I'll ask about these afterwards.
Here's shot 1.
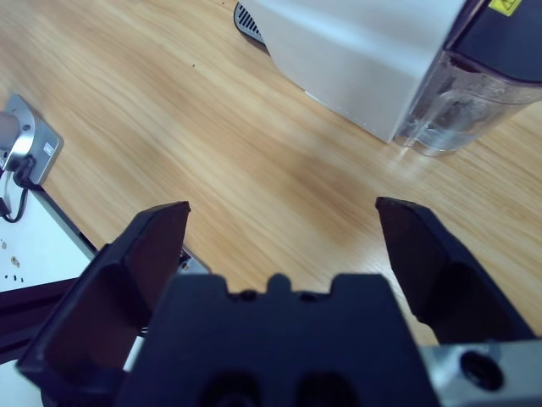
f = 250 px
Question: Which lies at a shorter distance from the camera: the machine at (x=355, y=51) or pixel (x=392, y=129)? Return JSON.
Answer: {"answer": "machine at (x=355, y=51)"}

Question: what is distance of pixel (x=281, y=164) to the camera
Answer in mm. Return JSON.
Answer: {"answer_mm": 333}

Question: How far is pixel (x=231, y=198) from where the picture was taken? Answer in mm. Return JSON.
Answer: {"answer_mm": 352}

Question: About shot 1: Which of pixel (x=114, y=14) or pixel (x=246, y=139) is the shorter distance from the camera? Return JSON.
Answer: {"answer": "pixel (x=246, y=139)"}

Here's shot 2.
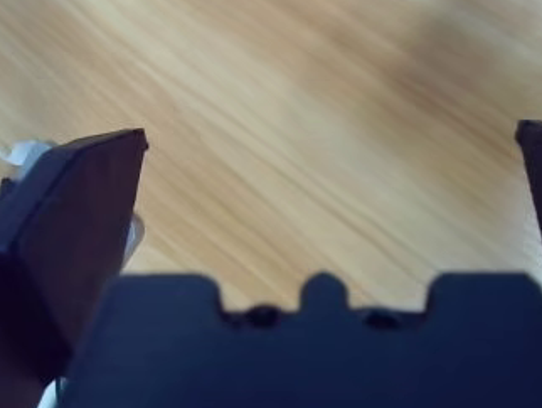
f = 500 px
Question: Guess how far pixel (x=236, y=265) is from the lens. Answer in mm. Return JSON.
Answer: {"answer_mm": 331}

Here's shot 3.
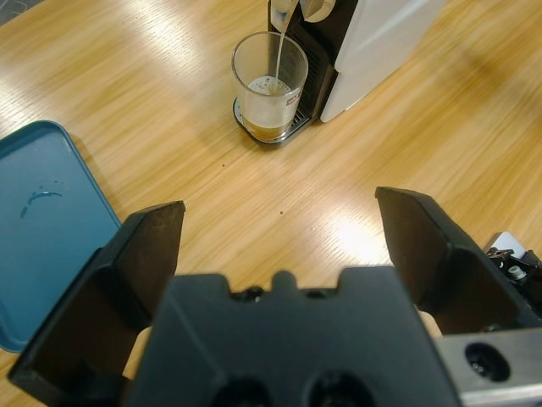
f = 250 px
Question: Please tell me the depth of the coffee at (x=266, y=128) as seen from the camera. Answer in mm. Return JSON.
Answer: {"answer_mm": 289}

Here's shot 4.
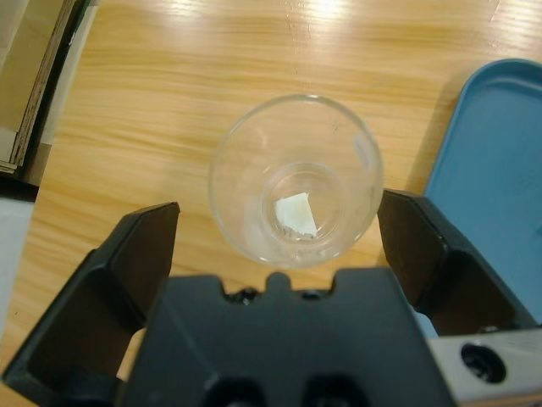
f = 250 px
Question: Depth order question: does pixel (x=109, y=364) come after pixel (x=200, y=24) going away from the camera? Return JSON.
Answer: {"answer": false}

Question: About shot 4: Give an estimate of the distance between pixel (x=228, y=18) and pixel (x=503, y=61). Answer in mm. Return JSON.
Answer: {"answer_mm": 208}

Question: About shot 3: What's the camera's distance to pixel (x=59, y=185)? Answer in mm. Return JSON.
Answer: {"answer_mm": 300}

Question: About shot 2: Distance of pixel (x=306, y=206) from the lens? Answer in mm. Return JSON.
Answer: {"answer_mm": 308}

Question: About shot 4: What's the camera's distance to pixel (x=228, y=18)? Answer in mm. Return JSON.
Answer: {"answer_mm": 212}

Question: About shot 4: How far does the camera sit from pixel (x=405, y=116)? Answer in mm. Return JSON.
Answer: {"answer_mm": 178}

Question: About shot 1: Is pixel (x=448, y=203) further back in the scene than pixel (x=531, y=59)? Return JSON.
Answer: {"answer": true}

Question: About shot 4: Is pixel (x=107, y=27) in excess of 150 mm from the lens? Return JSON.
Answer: {"answer": true}

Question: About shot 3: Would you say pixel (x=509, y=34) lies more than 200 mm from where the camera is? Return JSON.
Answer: {"answer": true}

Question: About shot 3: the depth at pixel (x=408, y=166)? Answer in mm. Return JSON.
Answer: {"answer_mm": 351}

